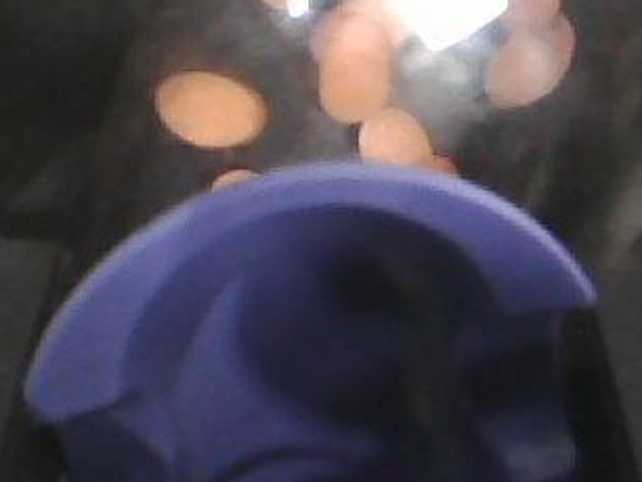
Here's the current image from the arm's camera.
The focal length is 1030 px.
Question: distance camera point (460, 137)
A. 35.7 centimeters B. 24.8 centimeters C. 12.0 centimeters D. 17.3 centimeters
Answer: B. 24.8 centimeters

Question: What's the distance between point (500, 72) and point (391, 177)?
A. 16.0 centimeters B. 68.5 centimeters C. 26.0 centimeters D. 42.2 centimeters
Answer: A. 16.0 centimeters

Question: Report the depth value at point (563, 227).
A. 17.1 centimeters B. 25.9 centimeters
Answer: B. 25.9 centimeters

